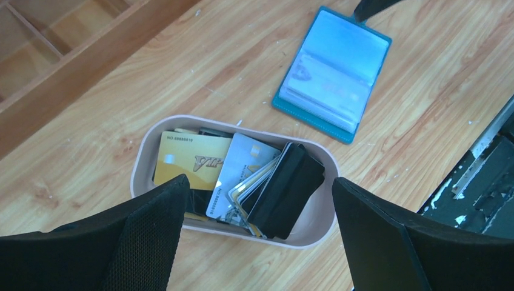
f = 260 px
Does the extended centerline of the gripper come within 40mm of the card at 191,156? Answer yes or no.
no
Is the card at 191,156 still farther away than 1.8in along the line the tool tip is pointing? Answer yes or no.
yes
